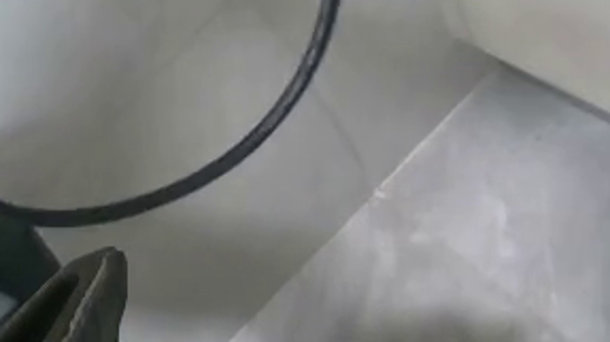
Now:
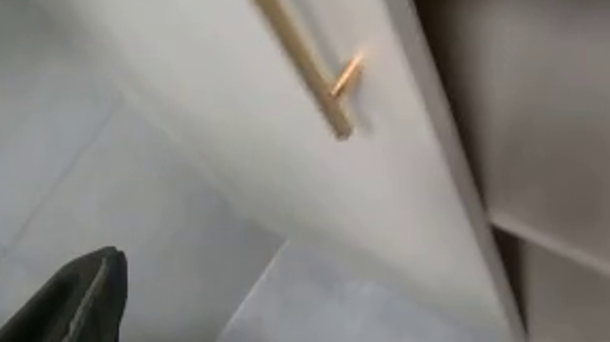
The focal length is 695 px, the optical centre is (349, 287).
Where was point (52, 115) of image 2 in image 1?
out of view
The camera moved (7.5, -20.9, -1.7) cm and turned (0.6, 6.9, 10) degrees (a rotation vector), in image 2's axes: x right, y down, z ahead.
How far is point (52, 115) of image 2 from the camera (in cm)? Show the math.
In image 1: out of view, so can't triangulate
Depth by eye ≈ 64.8 cm
